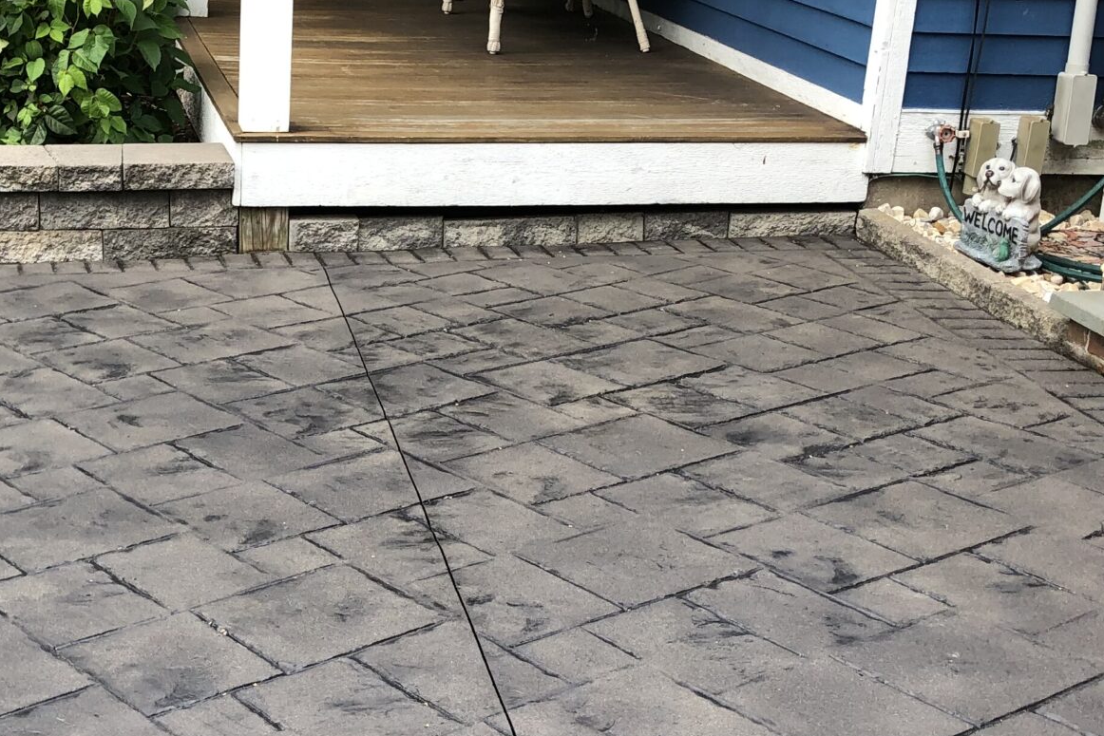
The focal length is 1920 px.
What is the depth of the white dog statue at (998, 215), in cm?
525.4
